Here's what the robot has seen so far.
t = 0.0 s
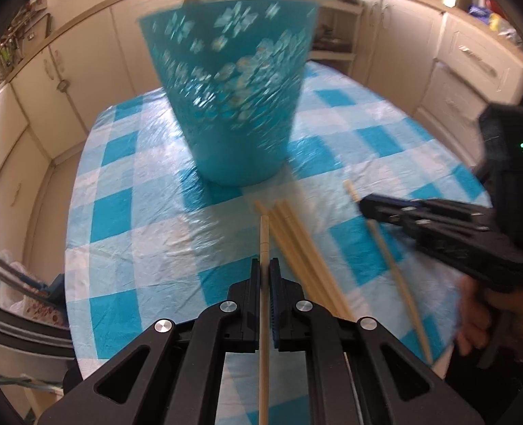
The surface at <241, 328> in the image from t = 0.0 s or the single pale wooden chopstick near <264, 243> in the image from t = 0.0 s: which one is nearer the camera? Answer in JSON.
{"answer": "surface at <241, 328> in the image from t = 0.0 s"}
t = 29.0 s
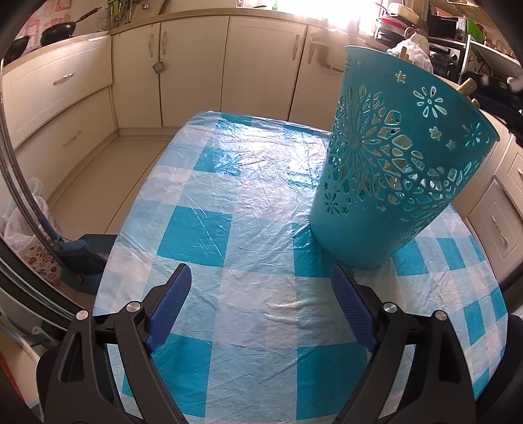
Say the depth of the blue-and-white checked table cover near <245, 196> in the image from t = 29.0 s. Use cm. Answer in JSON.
{"answer_cm": 20.4}
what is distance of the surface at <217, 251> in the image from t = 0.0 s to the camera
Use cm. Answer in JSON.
{"answer_cm": 16.0}
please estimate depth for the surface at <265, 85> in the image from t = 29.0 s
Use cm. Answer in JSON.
{"answer_cm": 86.7}
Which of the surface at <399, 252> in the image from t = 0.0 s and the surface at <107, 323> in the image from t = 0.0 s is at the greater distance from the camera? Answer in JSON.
{"answer": "surface at <399, 252> in the image from t = 0.0 s"}
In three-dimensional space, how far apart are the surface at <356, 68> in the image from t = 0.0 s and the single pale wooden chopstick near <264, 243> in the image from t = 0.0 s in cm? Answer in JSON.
{"answer_cm": 111.2}
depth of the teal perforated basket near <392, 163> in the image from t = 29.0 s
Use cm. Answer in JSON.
{"answer_cm": 9.1}
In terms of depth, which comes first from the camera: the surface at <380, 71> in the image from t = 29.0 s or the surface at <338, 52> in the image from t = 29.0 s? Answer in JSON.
{"answer": "surface at <380, 71> in the image from t = 29.0 s"}
